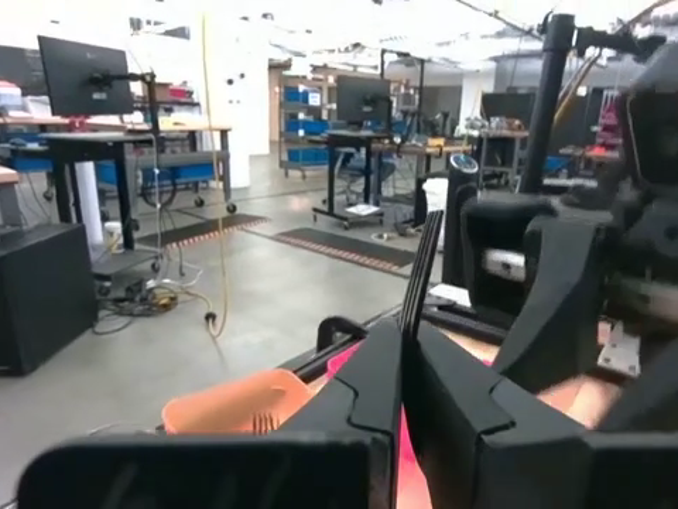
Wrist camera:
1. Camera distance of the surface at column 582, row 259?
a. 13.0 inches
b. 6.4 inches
b
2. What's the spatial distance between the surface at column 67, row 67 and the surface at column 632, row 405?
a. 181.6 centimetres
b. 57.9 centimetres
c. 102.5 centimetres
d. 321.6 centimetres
d
